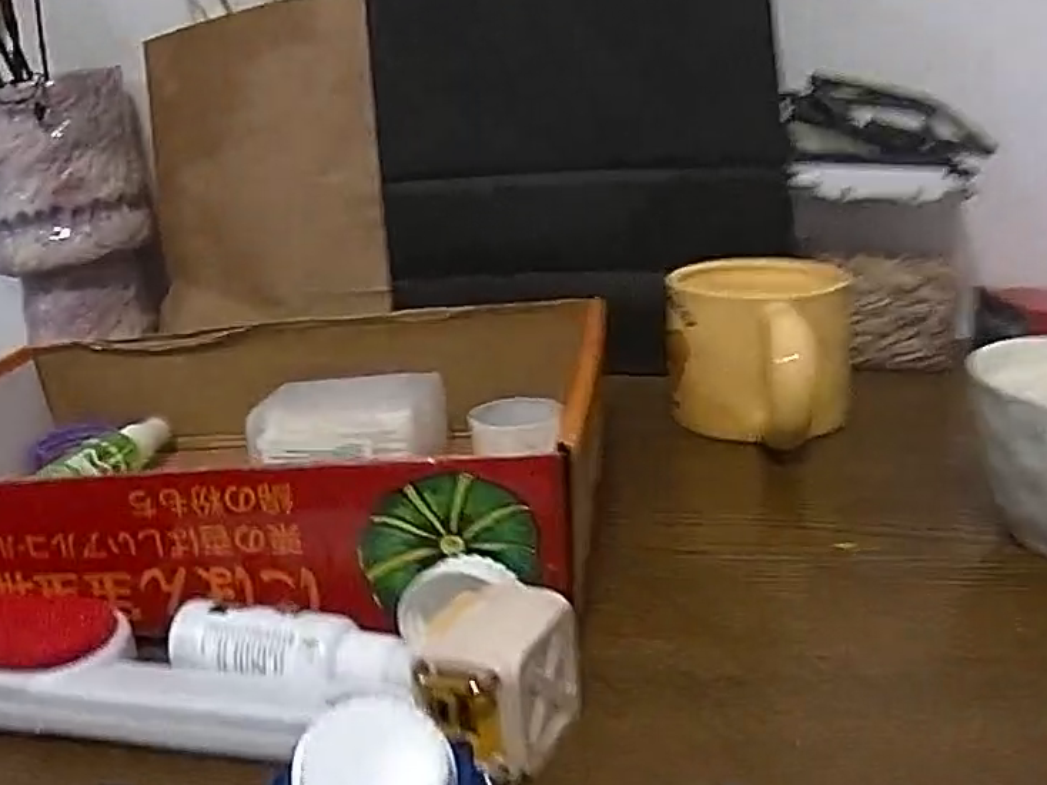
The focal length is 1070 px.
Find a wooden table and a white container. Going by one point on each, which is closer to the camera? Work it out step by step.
Wooden table: pixel (853, 738), depth ≈ 28.5 cm
White container: pixel (347, 417), depth ≈ 48.8 cm
Depths: 28.5 < 48.8
Closer to the camera: wooden table
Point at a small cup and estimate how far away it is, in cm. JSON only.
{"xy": [514, 424], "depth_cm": 51.6}
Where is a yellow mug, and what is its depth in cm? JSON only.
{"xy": [761, 346], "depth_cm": 47.8}
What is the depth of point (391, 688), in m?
0.307
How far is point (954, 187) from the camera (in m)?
0.532
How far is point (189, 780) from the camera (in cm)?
30.4
